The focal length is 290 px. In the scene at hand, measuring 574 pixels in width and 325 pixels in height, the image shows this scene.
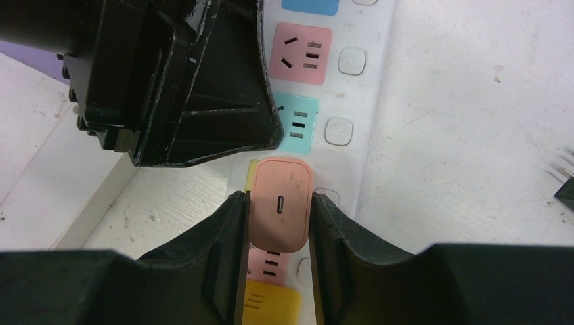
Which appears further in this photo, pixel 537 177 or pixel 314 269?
pixel 537 177

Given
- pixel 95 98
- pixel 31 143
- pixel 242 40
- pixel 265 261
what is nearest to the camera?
pixel 95 98

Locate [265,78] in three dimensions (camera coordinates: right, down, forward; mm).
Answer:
(-8, -37, 129)

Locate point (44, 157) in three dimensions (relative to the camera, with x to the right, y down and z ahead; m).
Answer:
(-0.159, -0.003, 0.191)

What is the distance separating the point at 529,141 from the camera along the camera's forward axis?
7.40 inches

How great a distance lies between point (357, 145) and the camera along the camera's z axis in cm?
17.0

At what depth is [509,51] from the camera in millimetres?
190

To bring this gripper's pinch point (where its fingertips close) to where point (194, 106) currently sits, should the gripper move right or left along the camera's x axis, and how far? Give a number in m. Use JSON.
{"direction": "left", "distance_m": 0.032}

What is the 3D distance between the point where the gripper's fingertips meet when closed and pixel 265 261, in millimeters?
43

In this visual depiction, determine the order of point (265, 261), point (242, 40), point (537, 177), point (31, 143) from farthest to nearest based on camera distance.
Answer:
point (31, 143), point (537, 177), point (265, 261), point (242, 40)

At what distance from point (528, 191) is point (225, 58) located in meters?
0.205

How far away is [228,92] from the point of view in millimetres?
124

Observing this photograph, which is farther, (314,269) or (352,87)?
(352,87)

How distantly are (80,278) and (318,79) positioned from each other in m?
0.159

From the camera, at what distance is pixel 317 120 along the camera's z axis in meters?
0.173

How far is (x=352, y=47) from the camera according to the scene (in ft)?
0.561

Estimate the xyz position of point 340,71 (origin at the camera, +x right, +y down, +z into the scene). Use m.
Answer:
(0.032, -0.053, 0.172)

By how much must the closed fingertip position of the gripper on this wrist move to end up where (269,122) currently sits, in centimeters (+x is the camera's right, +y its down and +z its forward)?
(-0.5, -3.8, 0.3)

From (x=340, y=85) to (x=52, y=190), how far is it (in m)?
0.197

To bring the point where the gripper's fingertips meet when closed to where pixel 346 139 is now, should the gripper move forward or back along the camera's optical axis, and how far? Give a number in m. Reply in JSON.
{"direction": "forward", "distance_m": 0.021}

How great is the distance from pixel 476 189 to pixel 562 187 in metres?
0.051

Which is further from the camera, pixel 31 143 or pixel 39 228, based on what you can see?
pixel 31 143

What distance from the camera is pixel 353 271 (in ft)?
0.200

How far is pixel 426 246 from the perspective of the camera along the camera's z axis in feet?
0.637

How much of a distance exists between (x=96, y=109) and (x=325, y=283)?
3.61 inches

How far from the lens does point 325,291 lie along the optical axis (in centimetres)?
9.8

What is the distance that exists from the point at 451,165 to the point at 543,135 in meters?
0.060
